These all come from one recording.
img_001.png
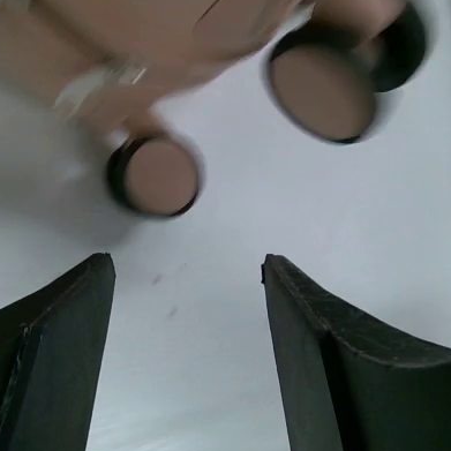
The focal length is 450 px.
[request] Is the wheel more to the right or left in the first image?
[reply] left
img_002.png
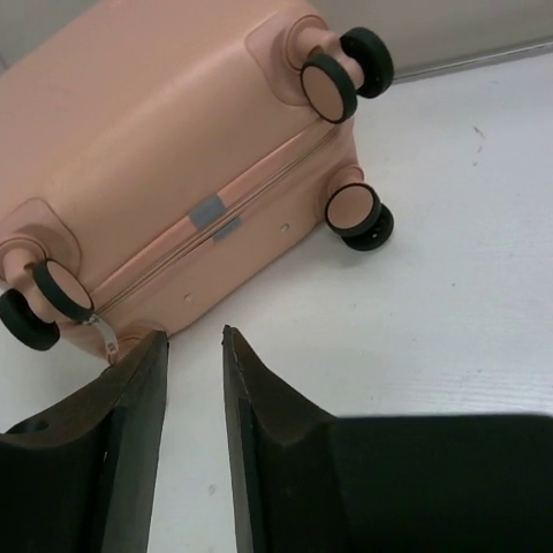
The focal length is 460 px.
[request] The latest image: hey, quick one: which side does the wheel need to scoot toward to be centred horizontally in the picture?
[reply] left
